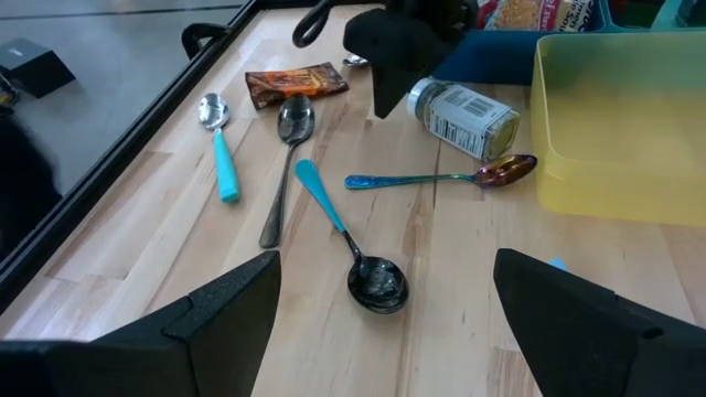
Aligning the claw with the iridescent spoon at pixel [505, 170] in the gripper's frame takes 12.2 cm right and 2.6 cm down.
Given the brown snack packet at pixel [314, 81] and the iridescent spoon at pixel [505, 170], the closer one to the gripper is the iridescent spoon.
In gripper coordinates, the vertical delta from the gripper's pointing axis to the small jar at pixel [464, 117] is 1.5 cm up.
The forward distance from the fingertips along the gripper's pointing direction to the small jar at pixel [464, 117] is 24.8 cm.
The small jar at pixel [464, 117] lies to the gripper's right.
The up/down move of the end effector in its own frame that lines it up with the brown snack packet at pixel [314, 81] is 4.5 cm up.
